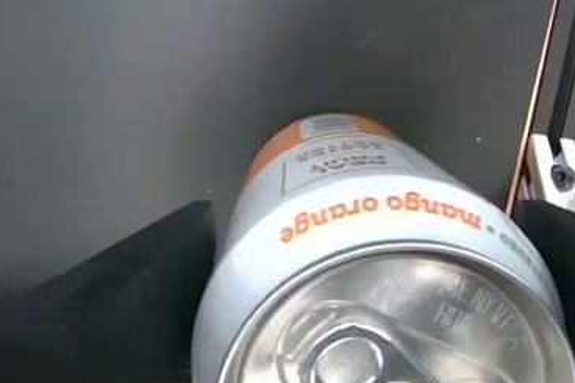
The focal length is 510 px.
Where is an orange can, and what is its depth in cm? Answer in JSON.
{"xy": [372, 272], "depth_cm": 7.1}
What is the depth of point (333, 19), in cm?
18.1
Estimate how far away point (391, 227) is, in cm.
7.0
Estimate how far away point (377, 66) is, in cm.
18.4
